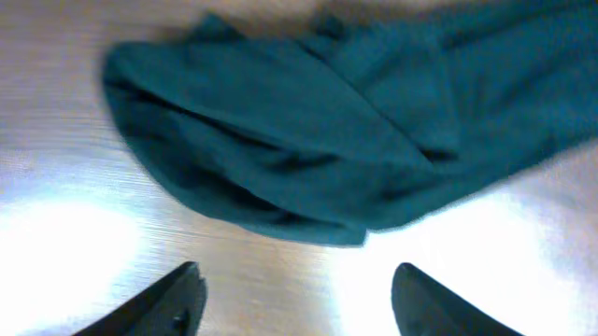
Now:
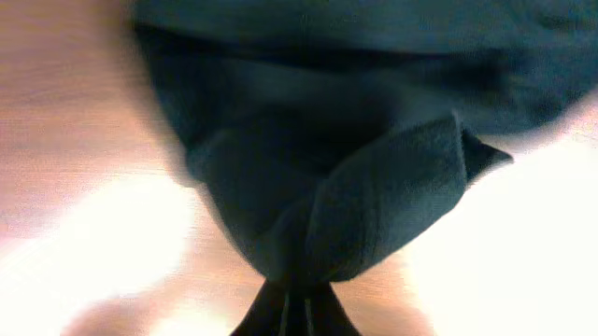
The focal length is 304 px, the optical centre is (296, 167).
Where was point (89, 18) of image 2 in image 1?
[79, 83]
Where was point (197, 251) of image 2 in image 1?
hidden
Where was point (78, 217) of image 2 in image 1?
[32, 257]
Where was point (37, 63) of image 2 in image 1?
[16, 112]
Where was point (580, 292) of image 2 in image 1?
out of view
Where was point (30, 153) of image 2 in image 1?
out of view
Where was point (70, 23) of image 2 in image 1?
[59, 84]
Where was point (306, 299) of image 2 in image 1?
on the gripper
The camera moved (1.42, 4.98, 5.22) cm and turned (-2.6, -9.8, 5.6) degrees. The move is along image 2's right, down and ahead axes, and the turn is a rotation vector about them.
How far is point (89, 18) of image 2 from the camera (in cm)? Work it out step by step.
Match in image 1: (79, 83)
Lens distortion: small
Without the rotation = (79, 83) rotated by (2.6, 9.8, -5.6) degrees = (141, 95)
Shift in y = 95 − 18 = 77 px
Pixels from centre = 95 − 167 = -72 px
Depth = (focal length × move down − pixels from centre × move ahead) ÷ shift = (304 × 4.98 − (-72) × 5.22) ÷ 77 = (1513.92 − (-375.84)) ÷ 77 = 1889.76 ÷ 77 = 24.5 cm
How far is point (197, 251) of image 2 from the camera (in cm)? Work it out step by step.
Match in image 1: hidden, so can't triangulate
Depth by eye ≈ 28.2 cm
